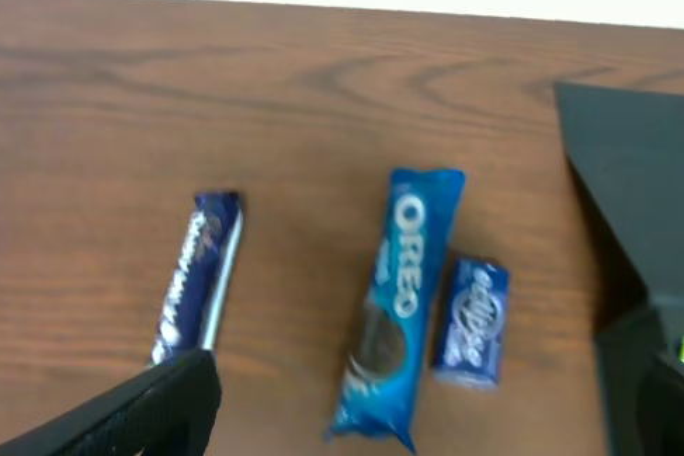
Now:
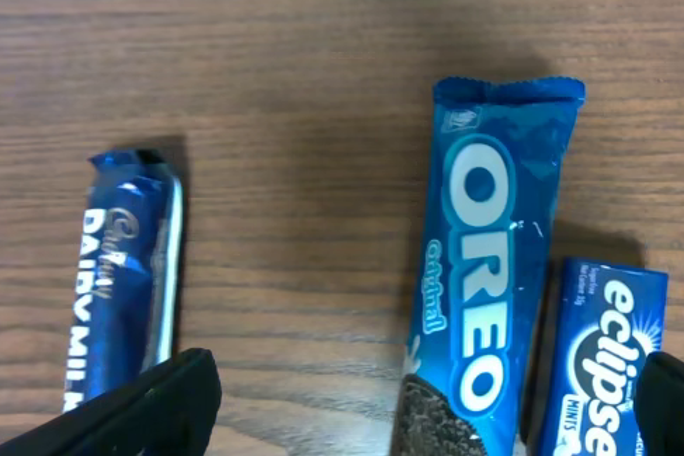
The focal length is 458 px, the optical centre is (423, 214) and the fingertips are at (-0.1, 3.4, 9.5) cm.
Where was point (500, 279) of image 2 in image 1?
[418, 256]
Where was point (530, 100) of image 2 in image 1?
[438, 180]
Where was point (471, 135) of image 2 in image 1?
[408, 193]
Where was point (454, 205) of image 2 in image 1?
[397, 222]
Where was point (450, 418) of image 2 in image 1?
[387, 321]
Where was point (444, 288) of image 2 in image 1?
[389, 260]
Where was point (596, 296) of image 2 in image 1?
[471, 278]
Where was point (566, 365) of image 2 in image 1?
[455, 313]
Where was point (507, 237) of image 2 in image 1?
[422, 237]
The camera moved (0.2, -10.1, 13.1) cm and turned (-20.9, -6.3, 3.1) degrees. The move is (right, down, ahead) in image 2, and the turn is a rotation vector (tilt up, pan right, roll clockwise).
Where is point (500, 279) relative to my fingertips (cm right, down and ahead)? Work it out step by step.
Match in image 1: (418, 256)
Lens distortion: small
Without the rotation = (418, 256) rotated by (20.9, 6.3, -3.1) degrees = (467, 84)
Shift in y = 84 - 279 = -195 px
Pixels from centre = 84 - 214 = -130 px
Depth = (focal length × move down - pixels from centre × move ahead) / shift = (458 × (-10.1) - (-130) × 13.1) / (-195) = (-4625.8 - (-1703)) / (-195) = -2922.8 / (-195) = 15.0 cm
Right of the camera = (x - centre x) × depth / focal length = (500 - 423) × 15.0 / 458 = 2.5 cm
Down from the camera = (y - centre y) × depth / focal length = (279 - 214) × 15.0 / 458 = 2.1 cm
Offset = (right, down, depth) - fingertips = (2.5, 2.1, 15.0) - (-0.1, 3.4, 9.5) = (2.6, -1.3, 5.5) cm
Would closing now pinch that exact spot? no
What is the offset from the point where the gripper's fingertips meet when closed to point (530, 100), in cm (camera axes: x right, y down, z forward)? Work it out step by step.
Match in image 1: (438, 180)
Lens distortion: small
Without the rotation = (438, 180) rotated by (20.9, 6.3, -3.1) degrees = (487, -5)
Shift in y = -5 - 100 = -105 px
Pixels from centre = -5 - 214 = -219 px
Depth = (focal length × move down - pixels from centre × move ahead) / shift = (458 × (-10.1) - (-219) × 13.1) / (-105) = (-4625.8 - (-2868.9)) / (-105) = -1756.9 / (-105) = 16.7 cm
Right of the camera = (x - centre x) × depth / focal length = (530 - 423) × 16.7 / 458 = 3.9 cm
Down from the camera = (y - centre y) × depth / focal length = (100 - 214) × 16.7 / 458 = -4.2 cm
Offset = (right, down, depth) - fingertips = (3.9, -4.2, 16.7) - (-0.1, 3.4, 9.5) = (4.0, -7.6, 7.2) cm
Would closing now pinch that exact spot? no
